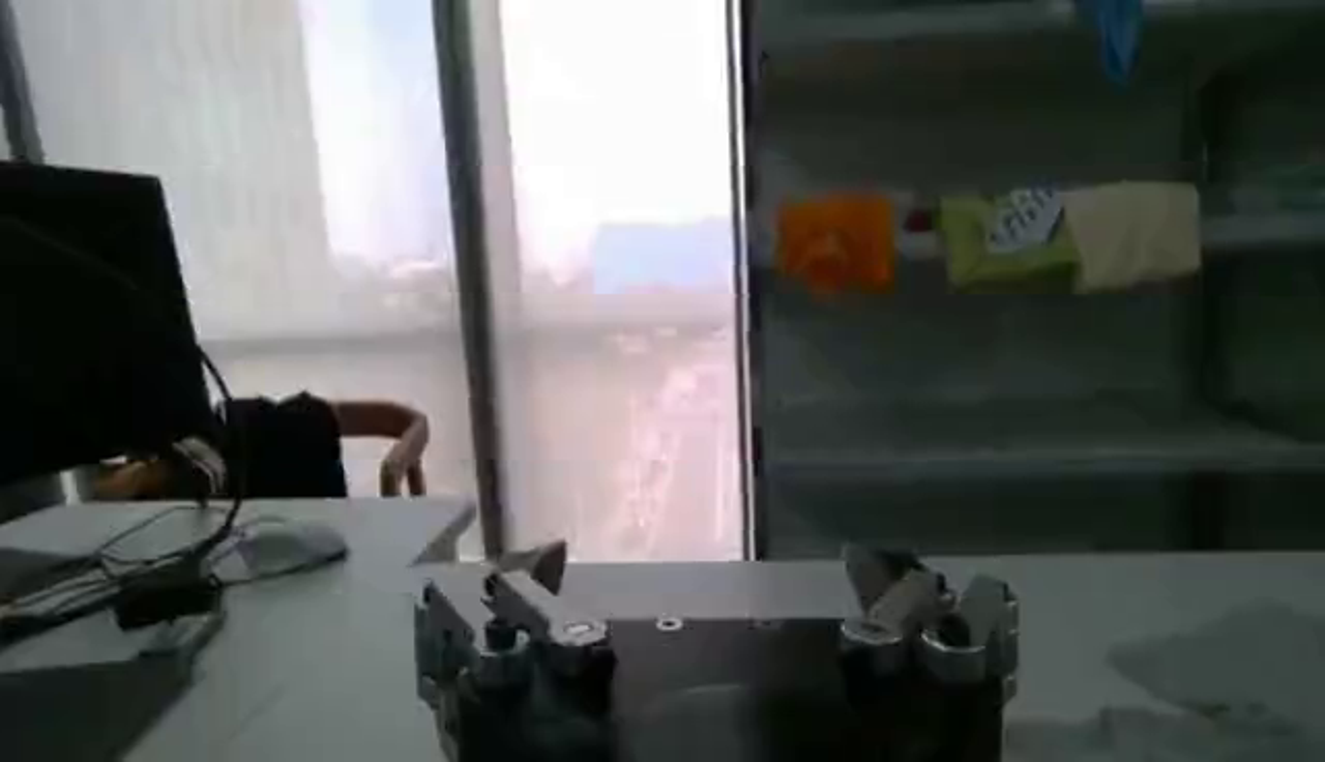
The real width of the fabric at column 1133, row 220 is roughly 188 millimeters.
